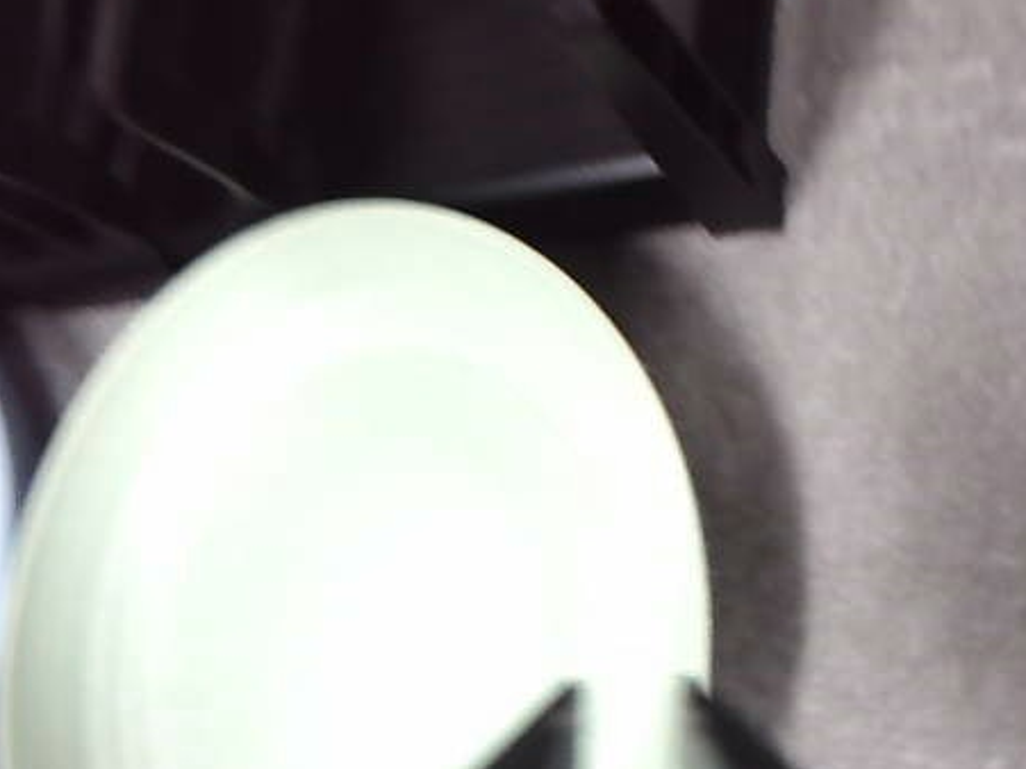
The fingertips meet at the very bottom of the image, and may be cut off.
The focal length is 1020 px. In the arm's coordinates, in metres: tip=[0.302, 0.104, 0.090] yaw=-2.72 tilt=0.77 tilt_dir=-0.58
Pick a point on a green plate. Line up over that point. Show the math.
Green plate: pixel (344, 556)
Where the gripper would land: (831, 764)
Offset right in the picture ≈ -0.111 m
Offset up in the picture ≈ 0.046 m
Picture right, in the arm's axes = (cos(yaw), sin(yaw)) = (cos(-2.72), sin(-2.72)) = (-0.912, -0.409)
Picture up, in the arm's axes = (-sin(yaw), cos(yaw)) = (0.409, -0.912)
Move = offset right × picture right + offset up × picture up = -0.111 × (-0.912, -0.409) + 0.046 × (0.409, -0.912) = (0.120, 0.003) m
Goal = tip + move = (0.302, 0.104) + (0.120, 0.003) = (0.422, 0.107) m
Length of the move = √(0.120² + 0.003²) = 0.120 m
Lined up already (within 0.02 m)? 0.120 ≥ 0.02, so no
